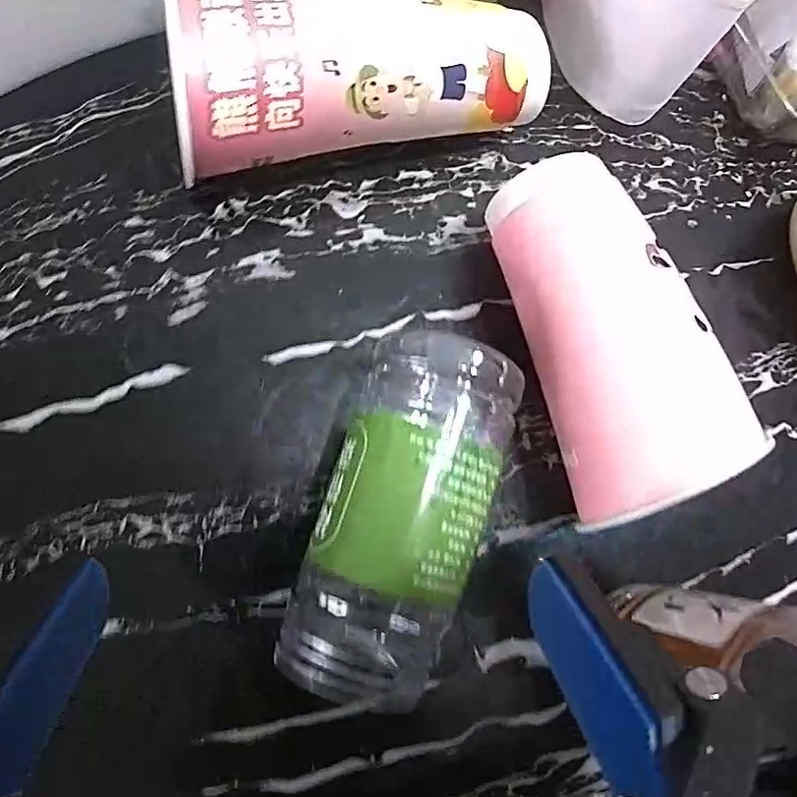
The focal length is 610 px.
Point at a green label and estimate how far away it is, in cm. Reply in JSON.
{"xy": [406, 517], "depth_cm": 19.0}
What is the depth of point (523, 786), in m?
0.224
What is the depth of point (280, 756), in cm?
22.5
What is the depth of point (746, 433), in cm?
17.2
